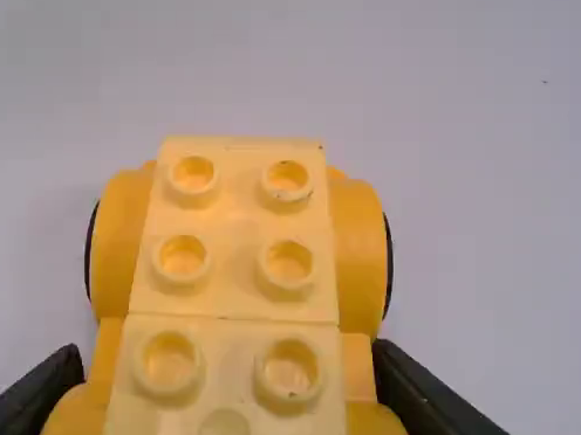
What's the image-vertical offset of the yellow wheeled block near [238, 296] from the gripper's line in the wrist camera, in m? 0.029 meters up.
Find the left/right offset of the yellow wheeled block near [238, 296] relative to the tips of the gripper. (in m) 0.002 meters to the right.
